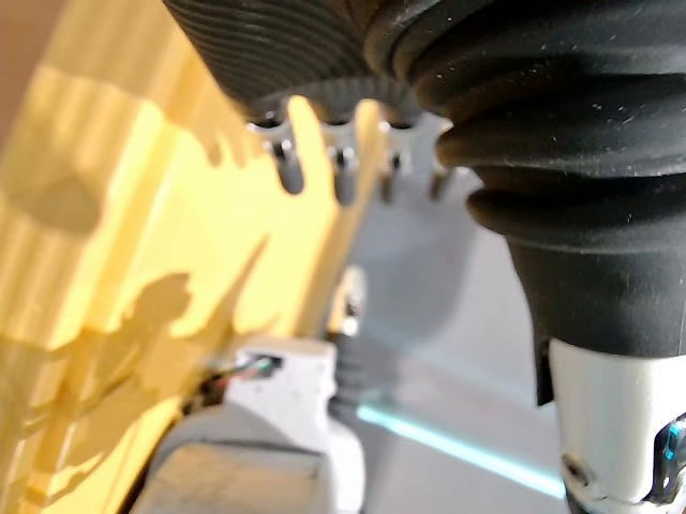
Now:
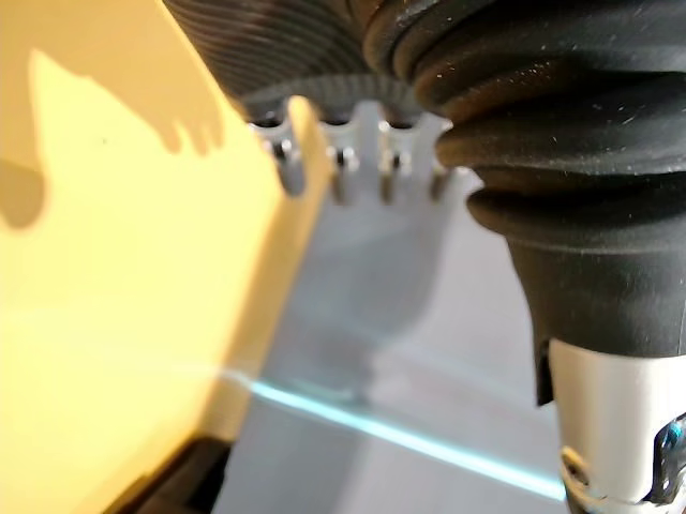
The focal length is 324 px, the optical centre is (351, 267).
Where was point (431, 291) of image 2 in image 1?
[455, 301]
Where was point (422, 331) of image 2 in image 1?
[447, 338]
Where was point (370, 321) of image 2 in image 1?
[397, 328]
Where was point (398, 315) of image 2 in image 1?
[423, 322]
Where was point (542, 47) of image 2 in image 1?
on the gripper
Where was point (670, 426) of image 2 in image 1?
on the gripper
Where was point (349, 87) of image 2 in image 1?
on the gripper
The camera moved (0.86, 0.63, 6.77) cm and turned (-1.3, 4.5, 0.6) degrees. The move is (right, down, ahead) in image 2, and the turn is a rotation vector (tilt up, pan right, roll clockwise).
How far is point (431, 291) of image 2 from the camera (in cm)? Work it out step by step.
In image 1: (455, 301)
Lens distortion: small
Corrected for the turn = (455, 301) rotated by (1.3, -4.5, -0.6) degrees = (428, 292)
Shift in x = 428 − 431 = -3 px, too small to triangulate
Depth by eye ≈ 67.6 cm
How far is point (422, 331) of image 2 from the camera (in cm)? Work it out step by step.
In image 1: (447, 338)
Lens distortion: small
Corrected for the turn = (447, 338) rotated by (1.3, -4.5, -0.6) degrees = (420, 328)
Shift in y = 328 − 331 = -3 px, too small to triangulate
Depth by eye ≈ 67.7 cm
